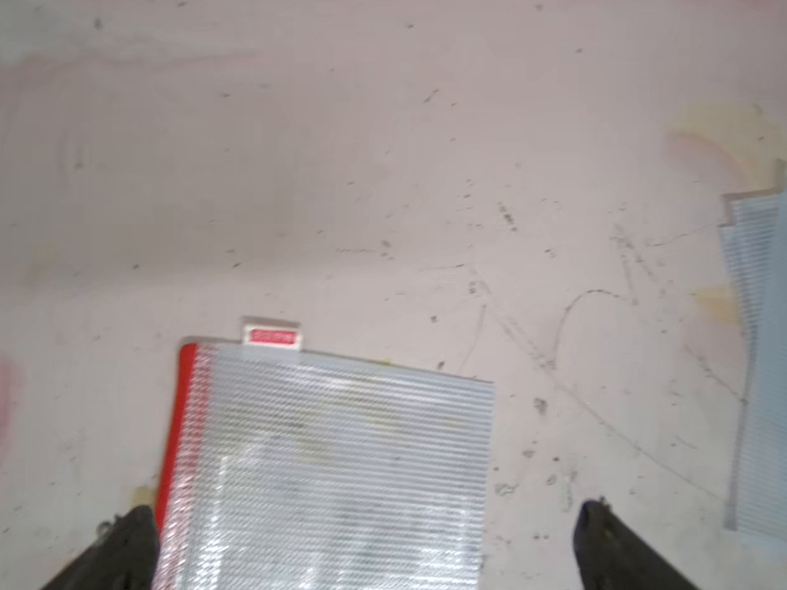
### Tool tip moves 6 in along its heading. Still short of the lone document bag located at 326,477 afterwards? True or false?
False

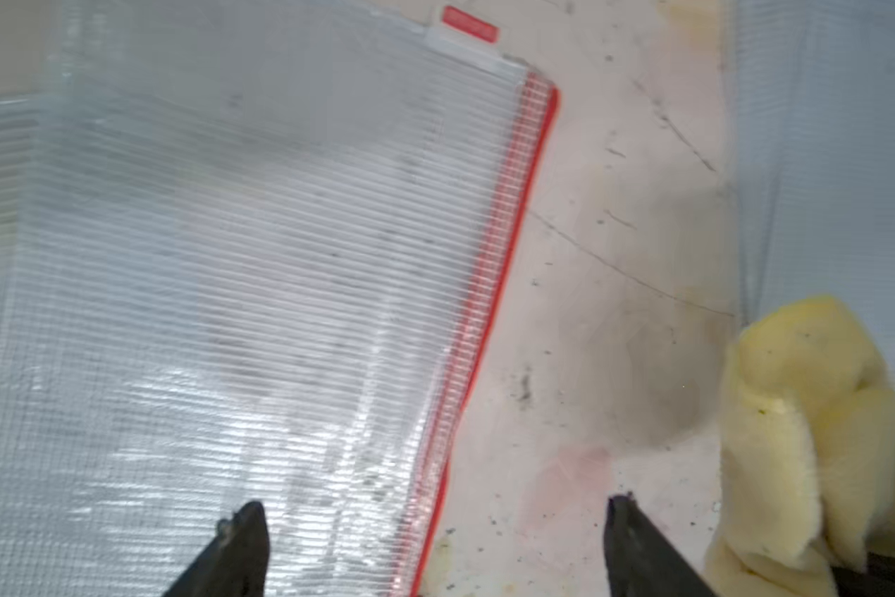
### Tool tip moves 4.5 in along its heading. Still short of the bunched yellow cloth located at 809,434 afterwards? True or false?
False

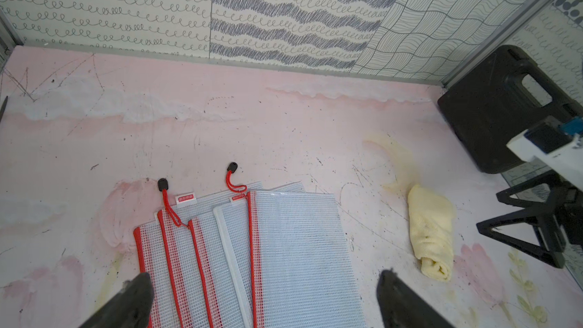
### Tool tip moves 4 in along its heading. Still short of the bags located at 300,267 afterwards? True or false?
True

